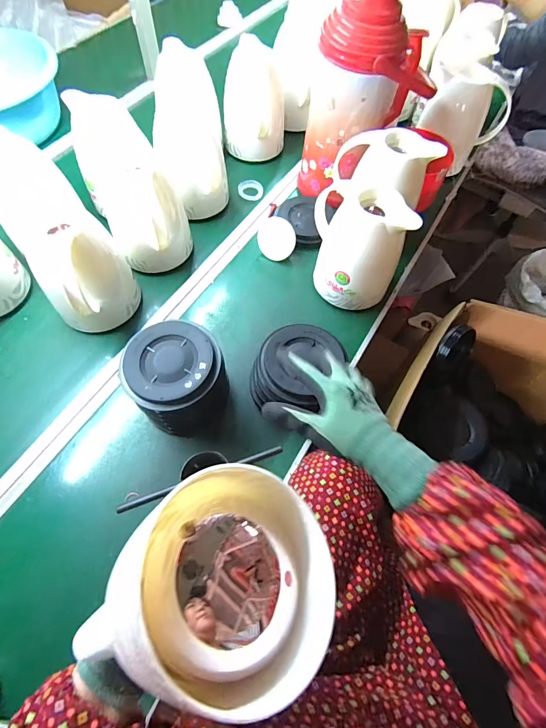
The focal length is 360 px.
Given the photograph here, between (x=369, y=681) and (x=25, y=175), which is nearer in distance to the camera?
(x=369, y=681)

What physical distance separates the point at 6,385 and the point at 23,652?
40.2 centimetres

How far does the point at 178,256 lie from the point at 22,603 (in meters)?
0.631

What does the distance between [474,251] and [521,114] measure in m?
0.831

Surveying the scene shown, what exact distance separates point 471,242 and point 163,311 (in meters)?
1.960

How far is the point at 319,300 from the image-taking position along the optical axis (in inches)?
30.04

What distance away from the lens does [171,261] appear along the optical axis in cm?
74.9

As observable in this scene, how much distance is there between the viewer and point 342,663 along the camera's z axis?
1.342ft

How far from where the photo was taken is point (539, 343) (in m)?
0.928

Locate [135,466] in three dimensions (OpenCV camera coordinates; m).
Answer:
(-0.224, 0.167, 0.592)

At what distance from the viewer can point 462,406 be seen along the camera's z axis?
84.5 centimetres

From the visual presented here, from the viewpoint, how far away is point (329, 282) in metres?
0.715

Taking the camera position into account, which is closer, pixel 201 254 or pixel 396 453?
pixel 396 453

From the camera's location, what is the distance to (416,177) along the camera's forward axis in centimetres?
70.3

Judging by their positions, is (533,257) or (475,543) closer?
(475,543)

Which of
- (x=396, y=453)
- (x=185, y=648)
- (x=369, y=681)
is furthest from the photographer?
(x=369, y=681)

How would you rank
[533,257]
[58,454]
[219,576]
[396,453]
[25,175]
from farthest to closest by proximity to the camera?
1. [533,257]
2. [25,175]
3. [58,454]
4. [396,453]
5. [219,576]

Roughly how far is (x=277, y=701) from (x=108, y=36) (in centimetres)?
138.7

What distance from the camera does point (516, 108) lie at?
4.331ft

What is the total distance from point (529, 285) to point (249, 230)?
1.173m

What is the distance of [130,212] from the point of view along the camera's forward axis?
29.96 inches

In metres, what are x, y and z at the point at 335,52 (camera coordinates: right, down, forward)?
(0.114, -0.565, 0.660)

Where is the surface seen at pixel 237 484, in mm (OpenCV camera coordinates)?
(-32, 107, 324)
